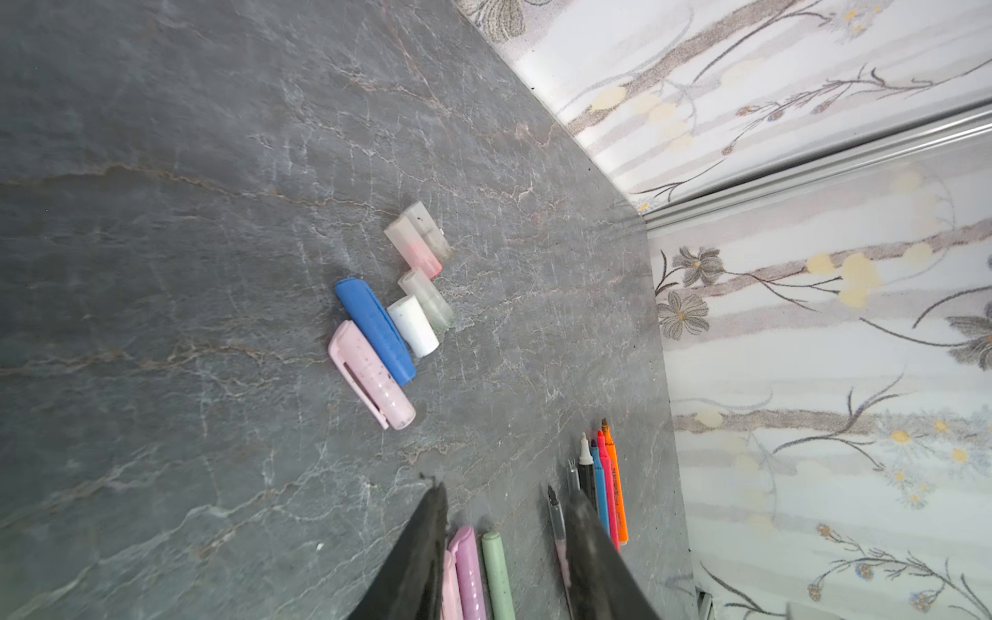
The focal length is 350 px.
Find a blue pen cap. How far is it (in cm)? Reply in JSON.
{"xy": [356, 295], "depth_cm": 16.6}
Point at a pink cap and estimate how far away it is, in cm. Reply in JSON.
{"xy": [370, 380], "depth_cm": 16.4}
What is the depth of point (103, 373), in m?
0.104
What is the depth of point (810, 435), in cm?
61.0
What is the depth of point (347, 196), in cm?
18.1
